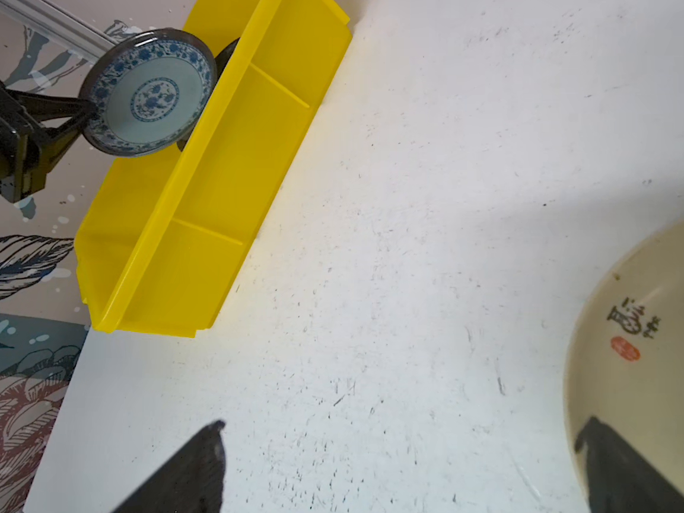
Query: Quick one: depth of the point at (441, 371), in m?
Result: 0.237 m
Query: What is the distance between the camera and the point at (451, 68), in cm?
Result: 29.7 cm
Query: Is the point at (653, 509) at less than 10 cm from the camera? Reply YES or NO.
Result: YES
